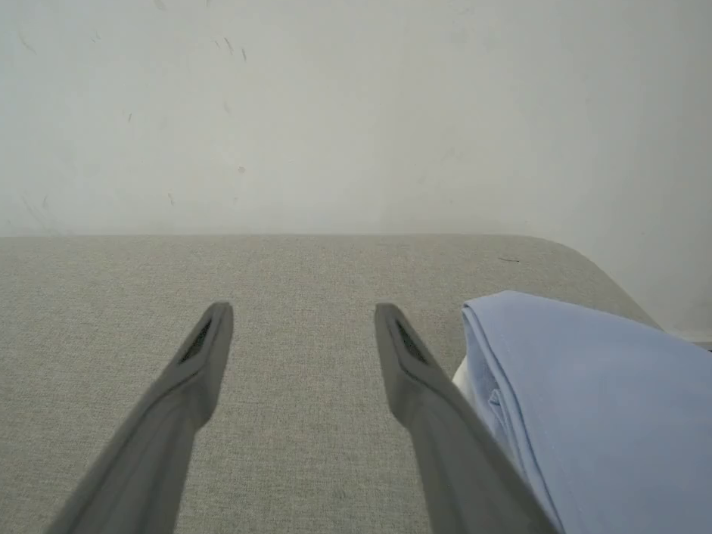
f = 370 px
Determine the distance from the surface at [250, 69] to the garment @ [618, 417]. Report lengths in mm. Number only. 521
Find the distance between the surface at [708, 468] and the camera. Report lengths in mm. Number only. 187
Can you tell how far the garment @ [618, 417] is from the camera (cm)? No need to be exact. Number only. 21
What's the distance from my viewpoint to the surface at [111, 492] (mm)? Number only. 52
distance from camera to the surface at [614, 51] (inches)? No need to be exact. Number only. 19
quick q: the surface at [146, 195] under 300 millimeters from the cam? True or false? false
